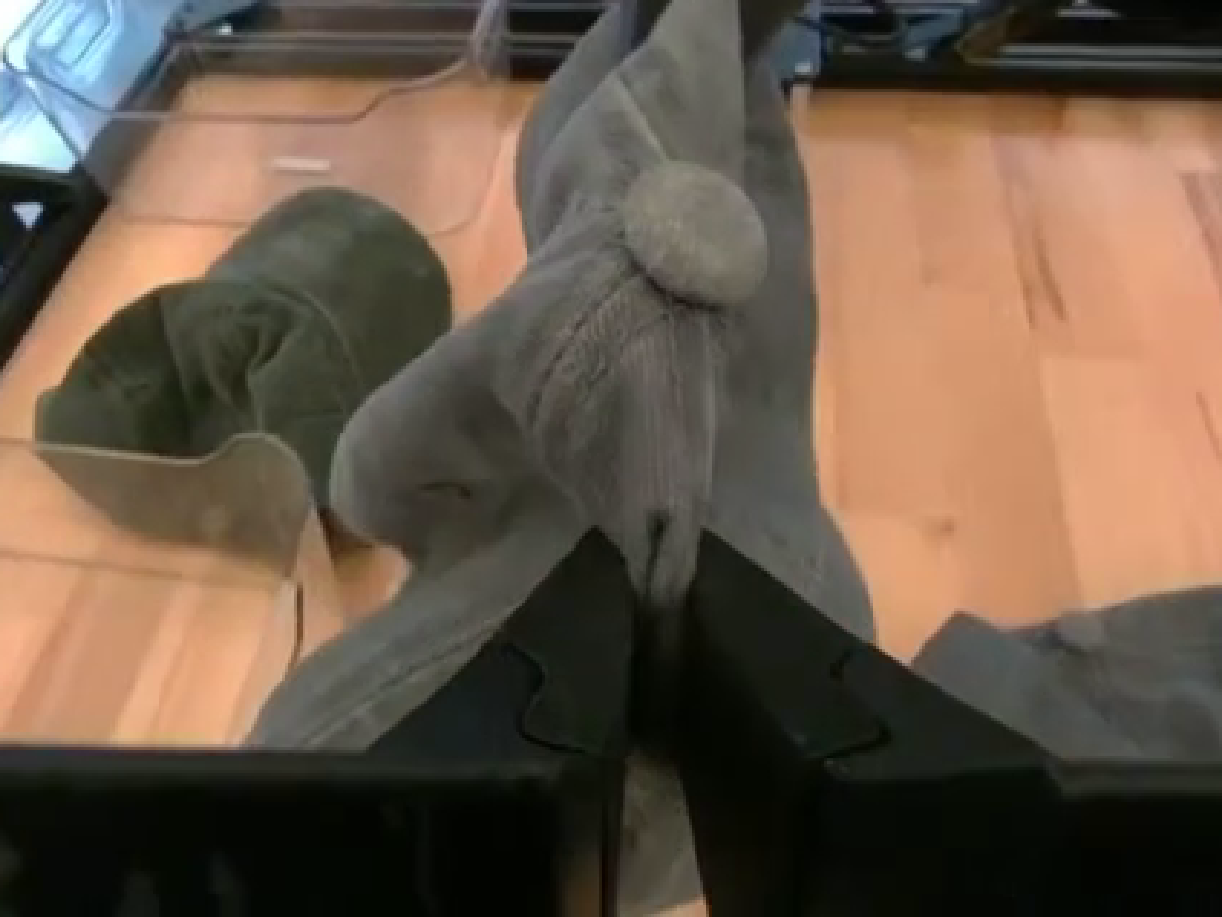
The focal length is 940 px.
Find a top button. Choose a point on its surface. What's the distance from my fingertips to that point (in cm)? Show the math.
Where the fingertips would meet: pixel (621, 569), depth: about 11.0 cm
Top button: pixel (696, 223), depth: about 11.1 cm
Forward = object depth - fingertip depth = 11.1 - 11.0 = 0.1 cm
Right of the fingertips: about 0.9 cm
Down from the fingertips: about -4.1 cm
Total distance = sqrt(forward^2 + right^2 + down^2) = sqrt(0.1^2 + 0.9^2 + (-4.1)^2) = 4.2 cm
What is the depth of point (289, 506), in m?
0.351
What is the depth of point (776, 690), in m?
0.066
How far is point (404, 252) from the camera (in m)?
0.476
